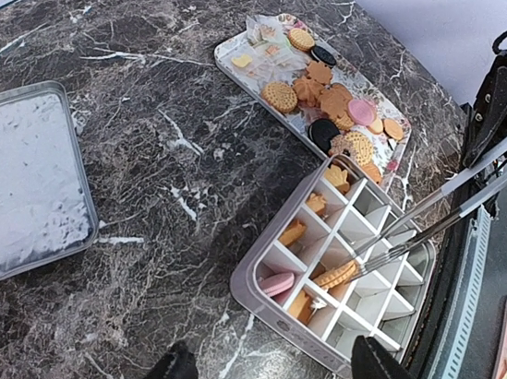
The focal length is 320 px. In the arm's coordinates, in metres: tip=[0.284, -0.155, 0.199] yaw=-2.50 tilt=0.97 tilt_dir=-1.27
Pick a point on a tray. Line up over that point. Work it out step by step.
Tray: at (390, 149)
Spot straight below the gripper: (179, 342)
Error right in the picture ≈ 0.290 m
Error up in the picture ≈ 0.271 m
Picture right, in the arm's axes = (cos(yaw), sin(yaw)) = (cos(-2.50), sin(-2.50)) = (-0.801, -0.598)
Picture up, in the arm's axes = (-sin(yaw), cos(yaw)) = (0.598, -0.801)
Move = error right · picture right + error up · picture up = 0.290 · (-0.801, -0.598) + 0.271 · (0.598, -0.801) = (-0.070, -0.390) m
Target = tip + move = (0.284, -0.155) + (-0.070, -0.390) = (0.214, -0.545) m
Length of the move = √((-0.070)² + (-0.390)²) = 0.396 m
Lined up before moving (within 0.02 m)? 0.396 ≥ 0.02, so no
